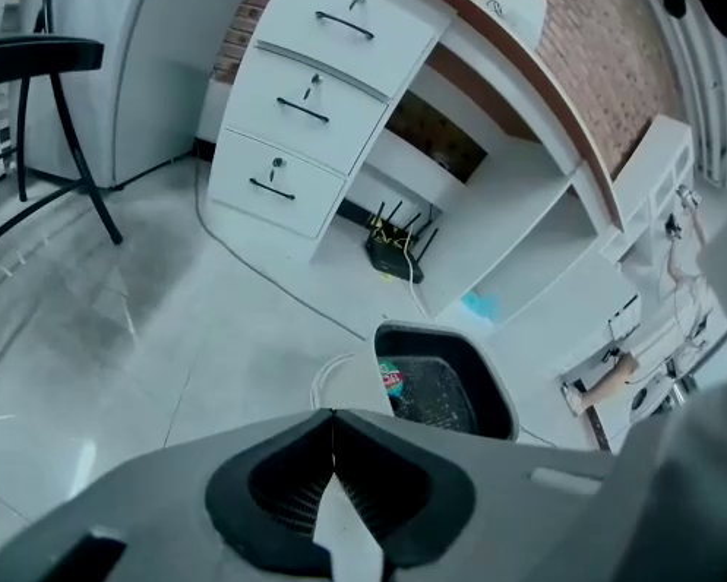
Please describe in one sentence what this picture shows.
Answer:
A wide-angle, tilted view from a gripper shows a room with a pale, glossy floor, white drawers with black handles, a black router with several antennas, an open bin with a dark interior, and a person's limbs at the right.
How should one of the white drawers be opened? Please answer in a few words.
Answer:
Pull its black handle gently outward.
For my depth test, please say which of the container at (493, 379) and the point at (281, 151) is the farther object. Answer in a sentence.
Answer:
Comparing the container at (493, 379) with the point at (281, 151), the object at greater depth is the point at (281, 151).
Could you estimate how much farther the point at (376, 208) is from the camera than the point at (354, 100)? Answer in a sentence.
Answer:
The difference in camera distance, the point at (376, 208) minus the point at (354, 100), is 66.8 centimeters.
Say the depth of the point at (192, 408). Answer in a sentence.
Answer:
Relative to the camera, the point at (192, 408) sits at a depth of 23.6 centimeters.
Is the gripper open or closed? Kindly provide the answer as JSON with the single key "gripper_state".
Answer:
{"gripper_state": "closed"}
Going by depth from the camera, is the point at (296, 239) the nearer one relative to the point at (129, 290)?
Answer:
Nope
